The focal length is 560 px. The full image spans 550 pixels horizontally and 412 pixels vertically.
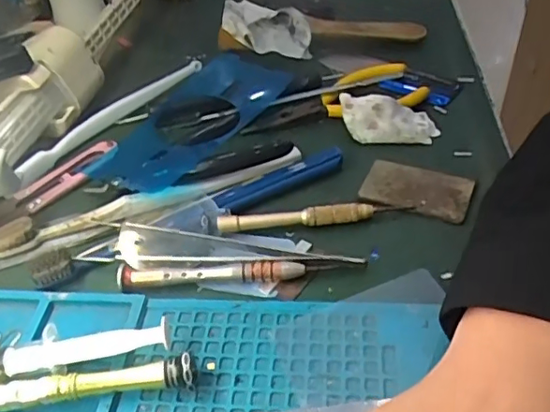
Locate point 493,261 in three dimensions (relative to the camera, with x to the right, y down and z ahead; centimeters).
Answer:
(8.9, 2.3, 22.6)

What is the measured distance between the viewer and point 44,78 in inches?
14.36

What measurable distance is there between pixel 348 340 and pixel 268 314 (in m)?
0.040

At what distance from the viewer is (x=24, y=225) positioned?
1.003 ft

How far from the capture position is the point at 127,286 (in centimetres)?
27.9

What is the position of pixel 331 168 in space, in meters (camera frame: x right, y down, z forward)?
(0.034, -0.023, 0.336)

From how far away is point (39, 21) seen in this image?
0.493m

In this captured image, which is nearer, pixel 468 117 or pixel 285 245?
pixel 285 245

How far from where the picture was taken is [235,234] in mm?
304

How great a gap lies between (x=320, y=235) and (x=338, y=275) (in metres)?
0.031

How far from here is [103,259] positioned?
29.3 centimetres

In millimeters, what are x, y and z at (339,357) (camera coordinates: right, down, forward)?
(29, 67, 247)

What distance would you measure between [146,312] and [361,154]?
0.546 ft

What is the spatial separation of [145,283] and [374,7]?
38.3 cm

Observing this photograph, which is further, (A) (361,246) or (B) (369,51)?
(B) (369,51)

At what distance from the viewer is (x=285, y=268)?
0.916ft

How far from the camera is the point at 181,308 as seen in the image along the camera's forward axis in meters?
0.272

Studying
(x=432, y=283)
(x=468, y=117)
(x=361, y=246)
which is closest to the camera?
(x=432, y=283)

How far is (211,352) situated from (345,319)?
2.50 inches

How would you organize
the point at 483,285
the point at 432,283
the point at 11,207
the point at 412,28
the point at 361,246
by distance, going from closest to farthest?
1. the point at 483,285
2. the point at 432,283
3. the point at 361,246
4. the point at 11,207
5. the point at 412,28

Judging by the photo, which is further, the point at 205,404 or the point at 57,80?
the point at 57,80

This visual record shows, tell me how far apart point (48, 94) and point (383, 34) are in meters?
0.255

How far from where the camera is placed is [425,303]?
26.2 cm
